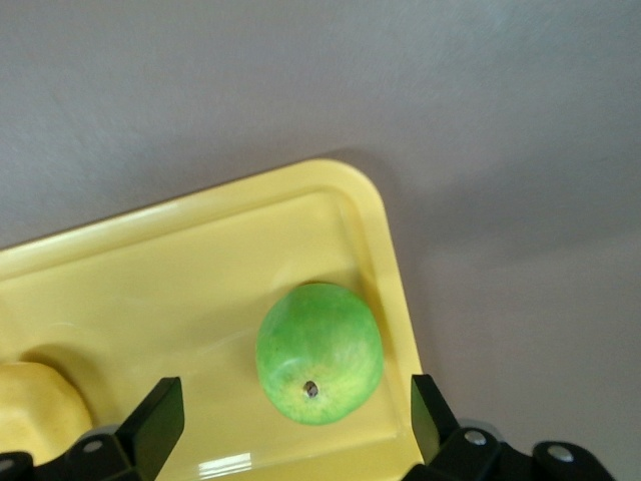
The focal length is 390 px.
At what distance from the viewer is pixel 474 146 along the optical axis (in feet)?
0.780

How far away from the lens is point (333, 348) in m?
0.211

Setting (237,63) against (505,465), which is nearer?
(505,465)

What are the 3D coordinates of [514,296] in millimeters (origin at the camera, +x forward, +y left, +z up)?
(274, -136, -38)

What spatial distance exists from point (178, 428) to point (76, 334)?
0.183 m

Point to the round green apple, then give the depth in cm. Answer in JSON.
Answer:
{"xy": [318, 353], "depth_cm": 21.0}

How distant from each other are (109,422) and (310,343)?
0.211m

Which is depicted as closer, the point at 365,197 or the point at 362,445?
the point at 365,197

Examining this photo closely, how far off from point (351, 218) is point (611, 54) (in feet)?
0.577

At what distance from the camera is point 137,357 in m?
0.288

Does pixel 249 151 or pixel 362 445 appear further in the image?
pixel 362 445

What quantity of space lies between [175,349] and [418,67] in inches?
9.89

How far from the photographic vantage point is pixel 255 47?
8.58 inches

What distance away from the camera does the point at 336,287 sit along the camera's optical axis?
9.90 inches

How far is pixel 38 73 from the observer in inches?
8.74

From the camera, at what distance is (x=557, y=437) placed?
0.321 metres

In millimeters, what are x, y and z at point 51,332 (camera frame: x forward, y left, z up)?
(279, 197, -65)

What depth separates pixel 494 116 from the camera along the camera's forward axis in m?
0.232
